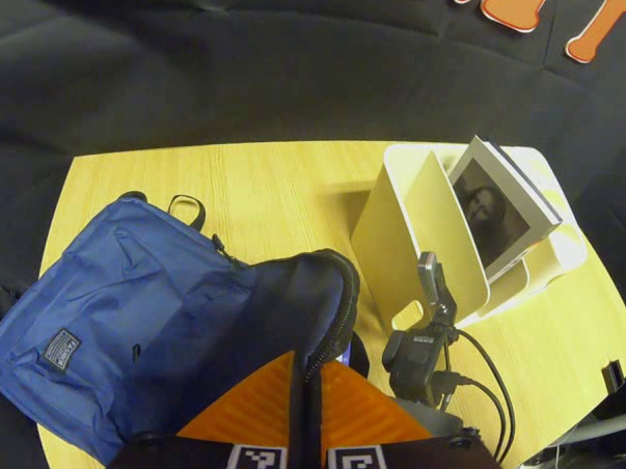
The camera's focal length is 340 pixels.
<question>how far away is pixel (462, 302) from the camera in this shot
(A) 70.1 cm
(B) 39.0 cm</question>
<answer>(B) 39.0 cm</answer>
<question>how far between pixel (111, 348) and pixel (392, 88)
(A) 29.0 cm
(B) 13.9 cm
(C) 60.7 cm</question>
<answer>(C) 60.7 cm</answer>
<question>Is it pixel (283, 138) or pixel (111, 348) that's farther from the camera?
(A) pixel (111, 348)
(B) pixel (283, 138)</question>
<answer>(B) pixel (283, 138)</answer>
<question>How far back from the lens is pixel (455, 407)?
(A) 15.3 cm
(B) 24.1 cm
(C) 38.2 cm</question>
<answer>(C) 38.2 cm</answer>
<question>Compute the depth of pixel (392, 88) in camera coordinates.
(A) 53.0 cm
(B) 171.7 cm
(C) 29.5 cm
(D) 95.4 cm</question>
<answer>(A) 53.0 cm</answer>
<question>How far back from the lens is pixel (521, 240)?
(A) 33.0 cm
(B) 52.0 cm</question>
<answer>(A) 33.0 cm</answer>
<question>Between pixel (283, 138) and pixel (29, 168), what's the distance?
(A) 29.1 cm
(B) 16.8 cm
(C) 50.2 cm</question>
<answer>(C) 50.2 cm</answer>
<question>Checking: how far is pixel (29, 168) from my camera right now?
(A) 9.9 cm
(B) 43.3 cm
(C) 16.2 cm
(D) 26.5 cm</question>
<answer>(B) 43.3 cm</answer>
